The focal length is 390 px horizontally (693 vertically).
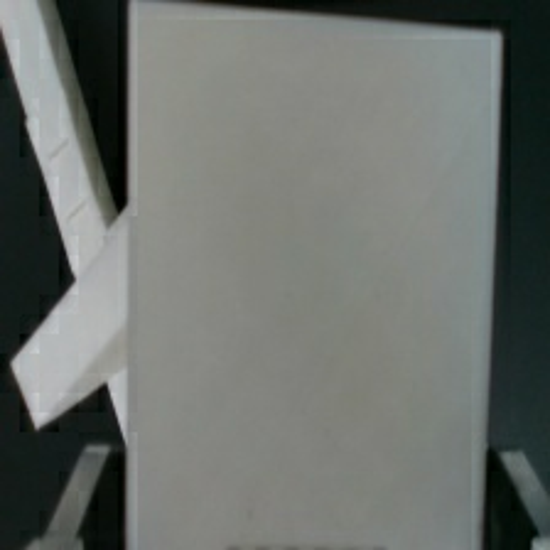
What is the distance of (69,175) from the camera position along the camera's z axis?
0.204m

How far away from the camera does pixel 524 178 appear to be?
0.244 metres

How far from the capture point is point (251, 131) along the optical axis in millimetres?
69

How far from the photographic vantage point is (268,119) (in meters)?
0.069

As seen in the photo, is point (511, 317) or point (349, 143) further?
point (511, 317)

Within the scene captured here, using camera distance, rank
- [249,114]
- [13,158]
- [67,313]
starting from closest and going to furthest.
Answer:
[249,114] < [67,313] < [13,158]

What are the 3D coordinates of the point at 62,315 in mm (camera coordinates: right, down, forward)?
(-104, 12, 187)

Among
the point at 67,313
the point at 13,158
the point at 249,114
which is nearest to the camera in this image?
the point at 249,114

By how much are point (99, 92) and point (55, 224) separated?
0.051 meters

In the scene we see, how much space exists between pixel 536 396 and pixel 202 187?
0.834 ft

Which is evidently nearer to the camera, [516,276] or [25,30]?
[25,30]

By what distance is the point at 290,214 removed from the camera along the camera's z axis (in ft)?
0.230

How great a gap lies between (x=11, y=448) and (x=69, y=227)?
0.090m

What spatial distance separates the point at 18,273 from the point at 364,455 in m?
0.230

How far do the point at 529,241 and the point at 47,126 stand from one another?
283 mm

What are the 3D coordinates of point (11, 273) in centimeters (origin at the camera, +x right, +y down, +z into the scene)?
(-15.7, 0.1, 22.8)

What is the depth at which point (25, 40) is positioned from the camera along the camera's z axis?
203 millimetres

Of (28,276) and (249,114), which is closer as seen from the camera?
(249,114)

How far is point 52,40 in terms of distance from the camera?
0.208 metres

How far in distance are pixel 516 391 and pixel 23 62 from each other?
1.000 ft

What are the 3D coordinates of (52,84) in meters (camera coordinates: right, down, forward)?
(-0.119, -0.055, 0.204)

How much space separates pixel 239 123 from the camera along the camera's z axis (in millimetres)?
69

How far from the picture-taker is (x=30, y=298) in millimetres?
229
